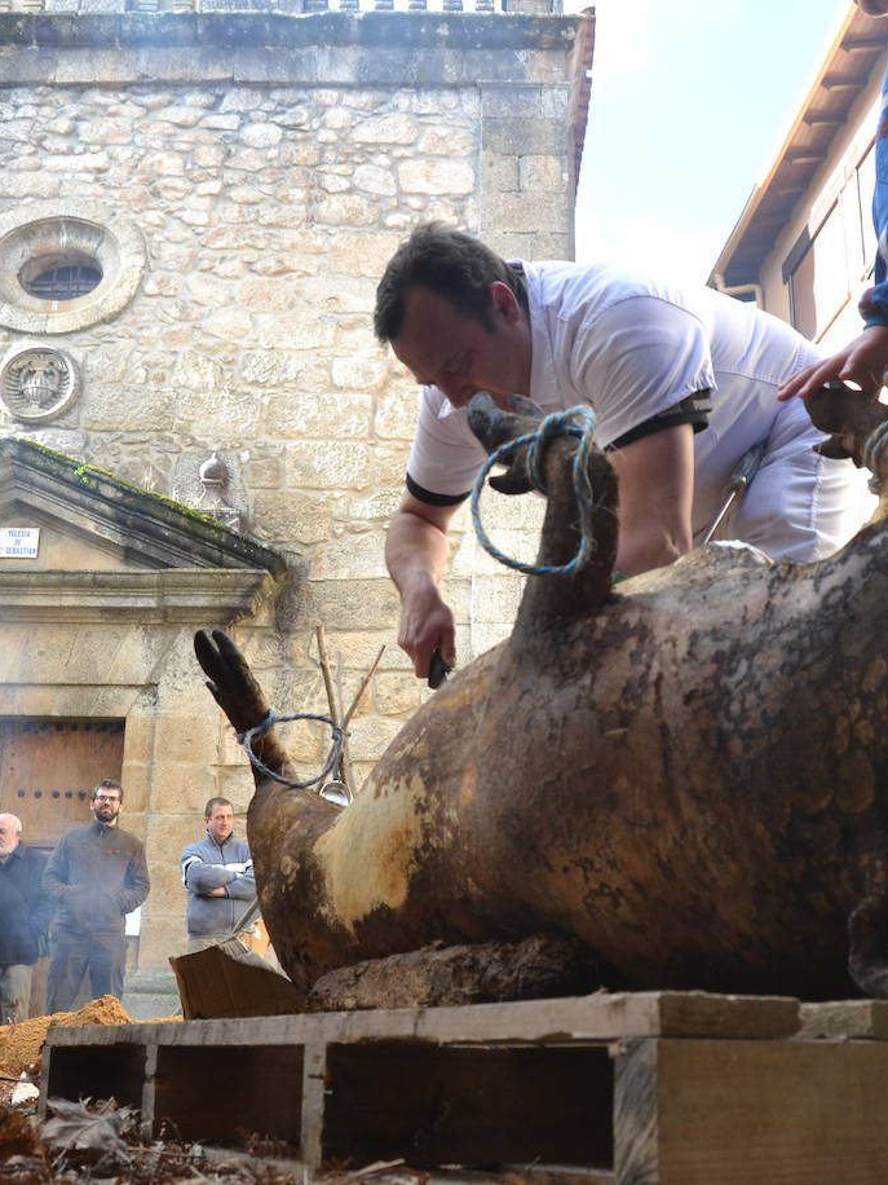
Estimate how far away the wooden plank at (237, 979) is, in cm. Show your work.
Endpoints: (180, 1004), (304, 994)
Physical size ≈ 23.8 cm
Size in the image = √((304 - 180)² + (1004 - 994)²) = 124 px
Focal length ≈ 1310 px
Distance = focal length × physical size / size in the image = 1310 × 23.8 / 124 = 251.4 cm
